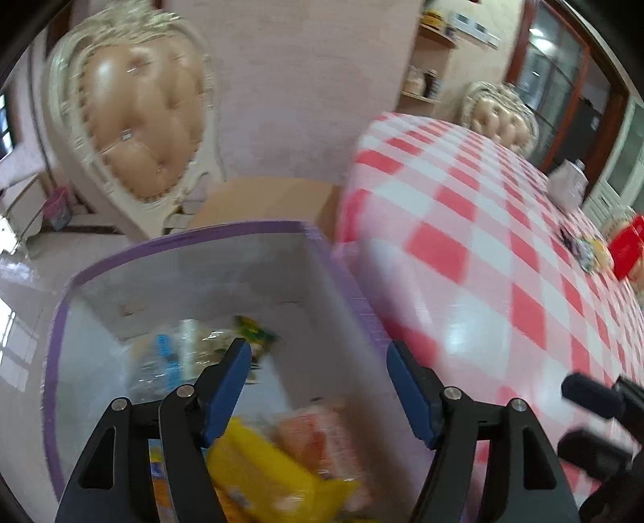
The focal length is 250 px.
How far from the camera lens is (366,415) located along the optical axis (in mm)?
176

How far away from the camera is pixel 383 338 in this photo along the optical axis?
0.145m

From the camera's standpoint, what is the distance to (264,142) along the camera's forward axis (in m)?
0.956

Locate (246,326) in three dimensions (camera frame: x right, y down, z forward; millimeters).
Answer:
(-74, 51, 249)

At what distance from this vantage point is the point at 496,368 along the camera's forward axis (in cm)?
12.9

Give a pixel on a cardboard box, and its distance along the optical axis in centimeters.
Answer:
(265,197), 60.7 centimeters

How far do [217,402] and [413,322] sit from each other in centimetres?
12.4

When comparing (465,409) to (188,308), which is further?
(188,308)

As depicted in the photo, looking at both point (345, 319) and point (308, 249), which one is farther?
point (308, 249)

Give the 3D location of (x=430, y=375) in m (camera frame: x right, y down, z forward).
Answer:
(0.043, 0.037, 0.084)

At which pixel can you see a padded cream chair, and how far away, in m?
[133, 124], 0.271 m

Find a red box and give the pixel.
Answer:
(628, 245)

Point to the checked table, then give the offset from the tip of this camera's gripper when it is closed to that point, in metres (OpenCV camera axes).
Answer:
(483, 225), offset (0.191, -0.096, 0.106)

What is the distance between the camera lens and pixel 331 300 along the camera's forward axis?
0.197 m

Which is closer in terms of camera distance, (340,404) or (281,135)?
(340,404)

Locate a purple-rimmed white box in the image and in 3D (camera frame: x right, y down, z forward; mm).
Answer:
(193,241), at (-106, -31, 191)

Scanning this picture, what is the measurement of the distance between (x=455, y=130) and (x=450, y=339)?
74.8cm

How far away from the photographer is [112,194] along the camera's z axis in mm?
275

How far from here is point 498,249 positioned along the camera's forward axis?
0.699 feet

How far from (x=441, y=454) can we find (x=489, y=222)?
28.7 centimetres

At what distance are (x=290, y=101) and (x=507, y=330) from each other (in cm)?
102.9

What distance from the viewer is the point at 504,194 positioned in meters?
0.326
